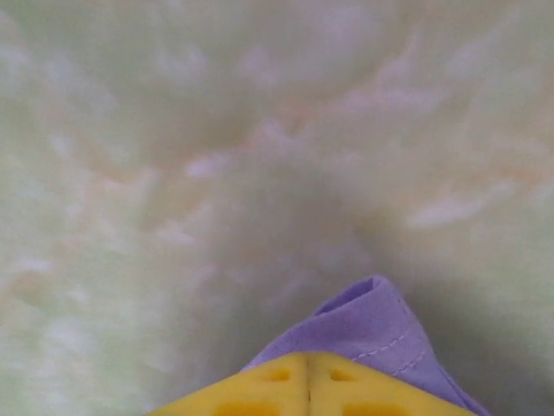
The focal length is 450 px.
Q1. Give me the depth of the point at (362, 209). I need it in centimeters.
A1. 13.0

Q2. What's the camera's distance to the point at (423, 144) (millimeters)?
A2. 122

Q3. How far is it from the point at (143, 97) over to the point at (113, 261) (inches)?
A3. 2.2

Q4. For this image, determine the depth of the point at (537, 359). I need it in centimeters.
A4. 12.4

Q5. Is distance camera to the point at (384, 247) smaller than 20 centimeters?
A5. Yes.

